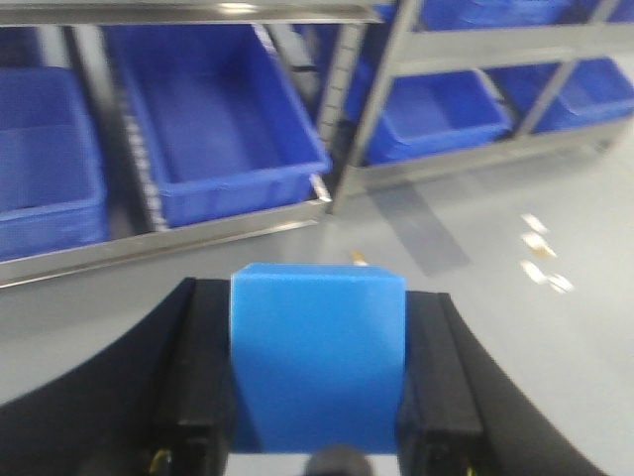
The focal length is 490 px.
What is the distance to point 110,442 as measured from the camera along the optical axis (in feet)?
0.210

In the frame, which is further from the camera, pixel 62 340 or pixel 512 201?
pixel 512 201

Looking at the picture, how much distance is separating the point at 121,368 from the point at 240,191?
106.6cm

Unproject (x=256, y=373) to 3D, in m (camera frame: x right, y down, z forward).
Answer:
(-0.010, 0.030, 0.097)

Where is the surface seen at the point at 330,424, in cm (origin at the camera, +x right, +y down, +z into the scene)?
(0.5, 4.1, 9.8)

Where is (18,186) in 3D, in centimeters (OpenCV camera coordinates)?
(-55.9, -6.1, 96.1)

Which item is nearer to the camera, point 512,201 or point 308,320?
point 308,320

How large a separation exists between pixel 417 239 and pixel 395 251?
0.231 ft

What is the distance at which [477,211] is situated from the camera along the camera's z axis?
1256mm

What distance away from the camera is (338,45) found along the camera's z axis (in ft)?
3.122

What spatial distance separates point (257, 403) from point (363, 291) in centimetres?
3.0

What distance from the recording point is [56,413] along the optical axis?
0.070m

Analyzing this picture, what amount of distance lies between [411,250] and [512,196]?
0.484m

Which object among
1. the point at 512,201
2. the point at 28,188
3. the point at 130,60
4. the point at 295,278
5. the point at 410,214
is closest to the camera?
the point at 295,278

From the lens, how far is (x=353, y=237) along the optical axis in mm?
1063

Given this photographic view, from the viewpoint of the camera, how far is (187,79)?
1639 millimetres

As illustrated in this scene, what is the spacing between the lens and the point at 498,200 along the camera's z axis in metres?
1.343

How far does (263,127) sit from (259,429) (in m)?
1.423

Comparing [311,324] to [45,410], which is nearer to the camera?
[45,410]

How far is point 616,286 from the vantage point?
43.65 inches

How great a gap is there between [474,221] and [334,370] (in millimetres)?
1181

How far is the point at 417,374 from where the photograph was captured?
90mm

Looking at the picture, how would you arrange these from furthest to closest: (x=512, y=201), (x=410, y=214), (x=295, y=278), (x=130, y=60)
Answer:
(x=130, y=60)
(x=512, y=201)
(x=410, y=214)
(x=295, y=278)
